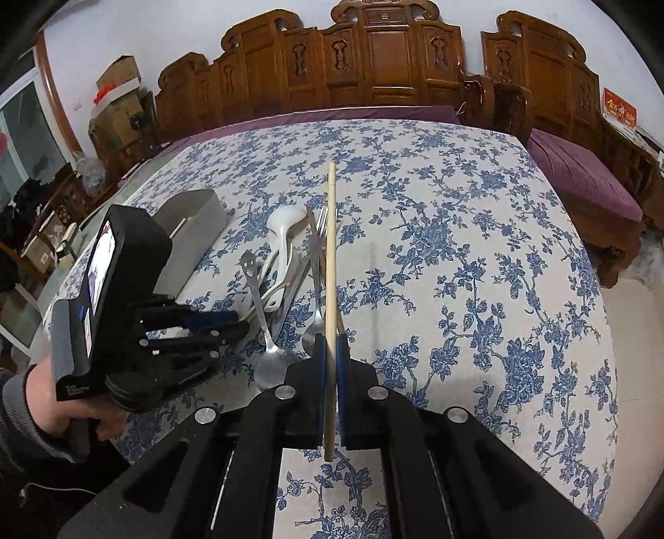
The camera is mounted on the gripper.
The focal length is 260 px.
> Give the pixel coordinates of a pale chopstick.
x=331, y=249
